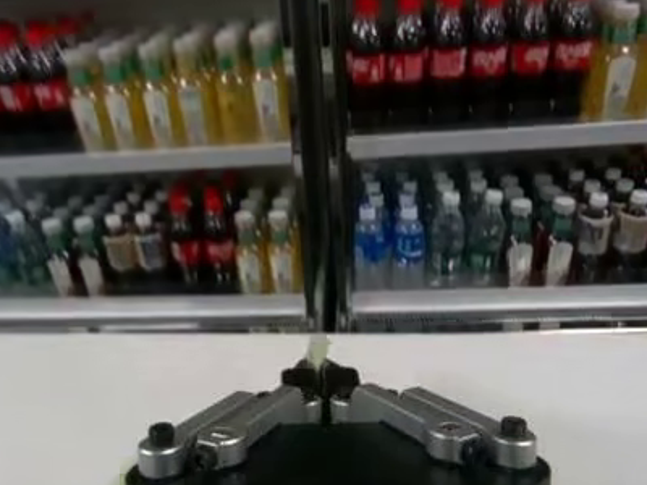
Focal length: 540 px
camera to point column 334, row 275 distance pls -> Depth: 1098mm.
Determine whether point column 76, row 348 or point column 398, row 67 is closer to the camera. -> The closer one is point column 76, row 348.
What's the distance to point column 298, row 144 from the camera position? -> Point column 298, row 144 sits about 927mm away.
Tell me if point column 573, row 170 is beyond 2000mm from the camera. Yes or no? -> No.
